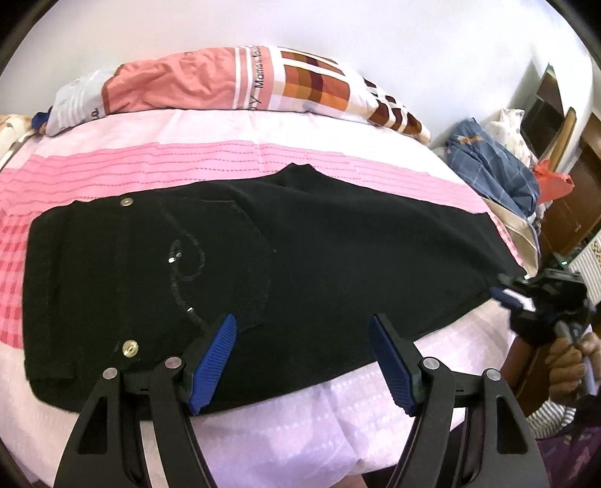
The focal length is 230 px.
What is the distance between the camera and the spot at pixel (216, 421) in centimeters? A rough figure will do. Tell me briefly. 11 centimetres, roughly.
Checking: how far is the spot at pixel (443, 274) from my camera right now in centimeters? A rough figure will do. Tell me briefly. It's roughly 25 centimetres from the lens.
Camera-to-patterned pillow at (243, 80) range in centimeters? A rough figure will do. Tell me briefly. It's 36 centimetres away.
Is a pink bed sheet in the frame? Yes
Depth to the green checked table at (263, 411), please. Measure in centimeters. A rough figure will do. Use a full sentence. No green checked table in view, so I can't say.
